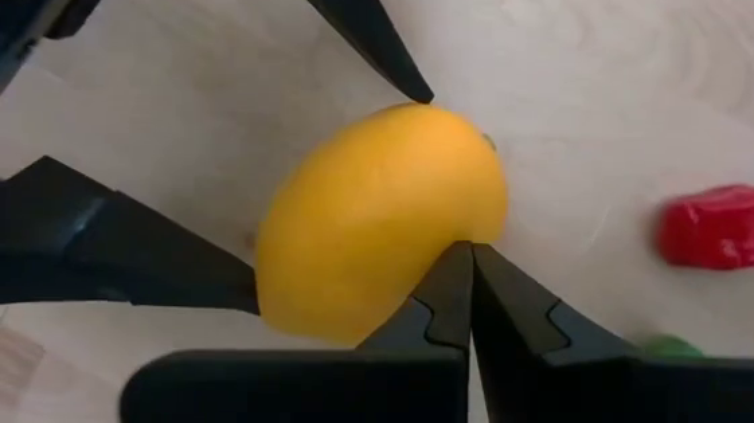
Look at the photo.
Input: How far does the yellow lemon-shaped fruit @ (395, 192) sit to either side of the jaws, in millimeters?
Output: Left: 20 millimeters.
